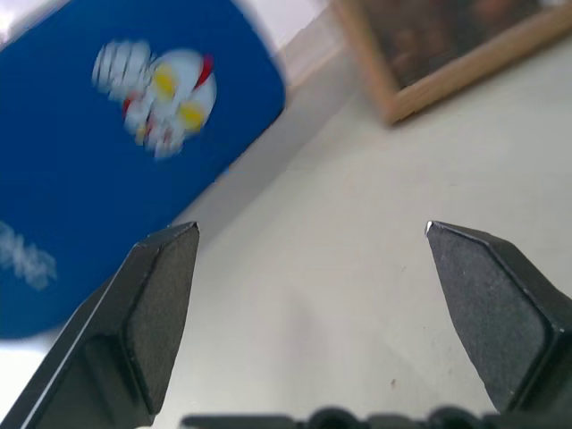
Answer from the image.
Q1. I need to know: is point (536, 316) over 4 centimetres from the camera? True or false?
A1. True

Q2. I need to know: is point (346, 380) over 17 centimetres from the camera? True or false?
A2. False

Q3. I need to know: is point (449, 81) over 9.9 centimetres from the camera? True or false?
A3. True

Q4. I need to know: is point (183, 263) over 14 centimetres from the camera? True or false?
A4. False

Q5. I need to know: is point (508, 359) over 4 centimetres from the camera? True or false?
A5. True

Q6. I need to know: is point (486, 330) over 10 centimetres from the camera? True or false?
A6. False

